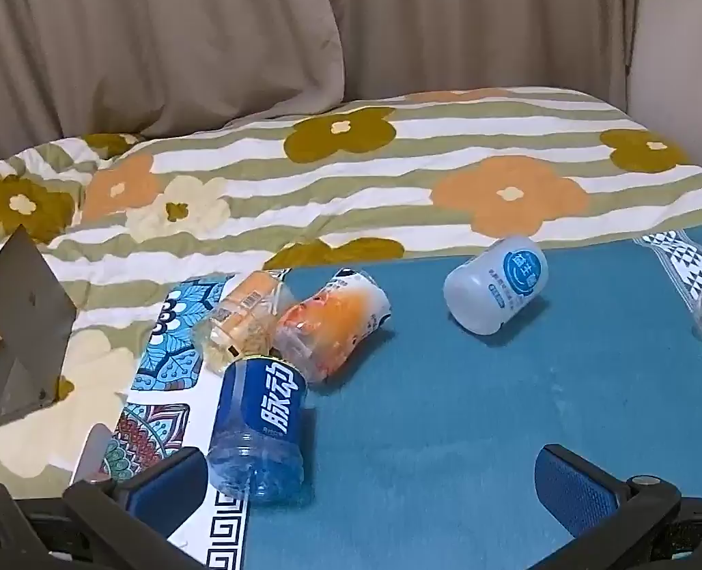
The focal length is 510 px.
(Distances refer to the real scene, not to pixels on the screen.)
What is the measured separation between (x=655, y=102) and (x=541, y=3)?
448 millimetres

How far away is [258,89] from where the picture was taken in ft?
4.59

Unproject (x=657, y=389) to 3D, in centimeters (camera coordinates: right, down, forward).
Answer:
(24.1, 7.7, 34.2)

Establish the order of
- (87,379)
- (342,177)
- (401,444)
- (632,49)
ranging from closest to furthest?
(401,444)
(87,379)
(342,177)
(632,49)

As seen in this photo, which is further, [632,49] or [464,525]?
[632,49]

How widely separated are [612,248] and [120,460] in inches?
19.97

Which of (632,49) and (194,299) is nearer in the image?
(194,299)

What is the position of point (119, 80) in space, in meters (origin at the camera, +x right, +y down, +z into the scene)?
(-0.722, -0.653, 1.387)

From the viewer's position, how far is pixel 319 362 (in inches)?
14.75

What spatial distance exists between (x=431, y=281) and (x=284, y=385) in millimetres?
198

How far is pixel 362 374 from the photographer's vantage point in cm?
40.3

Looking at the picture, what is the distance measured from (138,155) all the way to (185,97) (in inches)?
10.75

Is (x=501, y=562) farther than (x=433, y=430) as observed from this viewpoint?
No

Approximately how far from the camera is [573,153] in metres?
1.00

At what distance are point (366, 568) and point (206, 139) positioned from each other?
120.5 cm

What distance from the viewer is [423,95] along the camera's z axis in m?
1.36

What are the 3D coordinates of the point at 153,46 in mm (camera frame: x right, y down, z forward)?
(-582, -716, 1309)

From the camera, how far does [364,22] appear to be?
1.34 metres

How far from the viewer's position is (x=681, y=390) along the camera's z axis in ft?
1.10

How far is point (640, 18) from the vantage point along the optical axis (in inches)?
45.02

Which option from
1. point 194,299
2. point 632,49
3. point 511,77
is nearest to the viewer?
point 194,299

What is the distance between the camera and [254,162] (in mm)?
1146

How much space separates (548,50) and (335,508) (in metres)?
1.52
